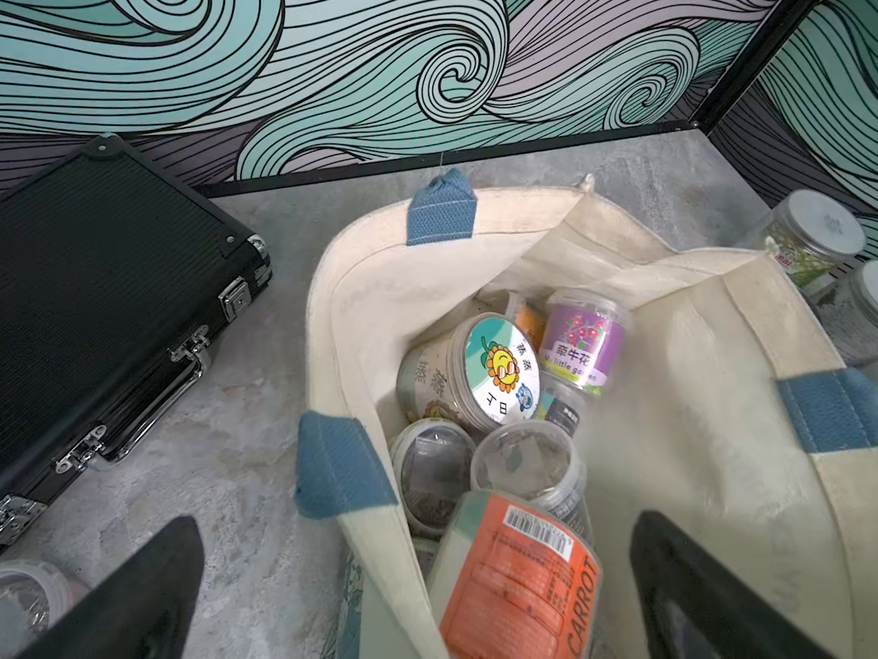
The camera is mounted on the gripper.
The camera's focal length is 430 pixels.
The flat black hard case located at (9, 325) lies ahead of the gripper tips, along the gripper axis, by 0.200 m.
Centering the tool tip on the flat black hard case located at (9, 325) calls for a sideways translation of 0.293 m left.
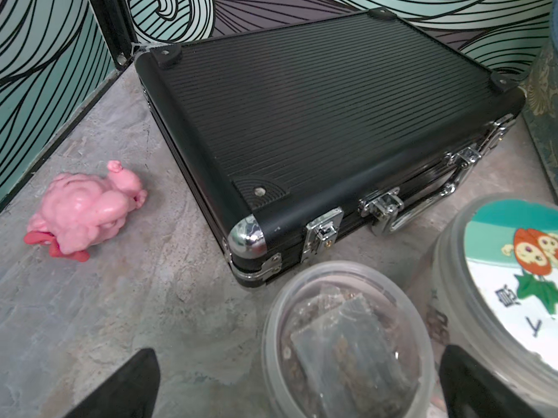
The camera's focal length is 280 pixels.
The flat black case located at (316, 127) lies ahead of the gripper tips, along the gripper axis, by 0.128 m.
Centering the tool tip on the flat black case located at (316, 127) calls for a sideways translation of 0.012 m right.
